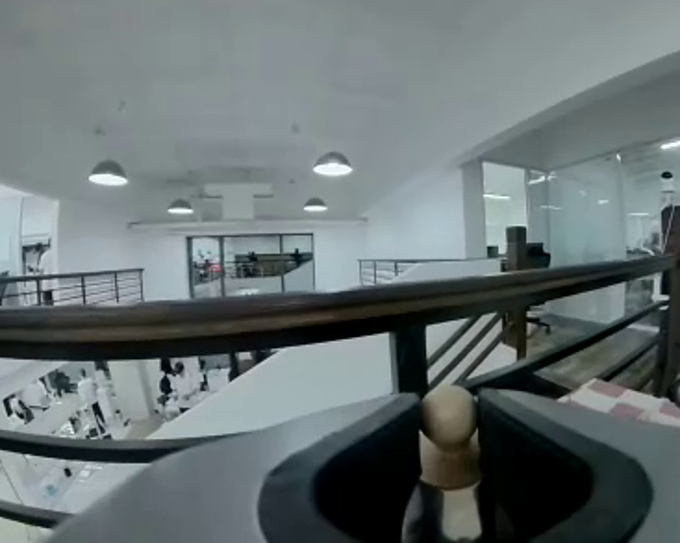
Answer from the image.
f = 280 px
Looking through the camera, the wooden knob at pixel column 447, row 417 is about 10 centimetres away.
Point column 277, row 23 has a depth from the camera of 248 centimetres.
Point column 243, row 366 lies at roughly 621 centimetres from the camera.
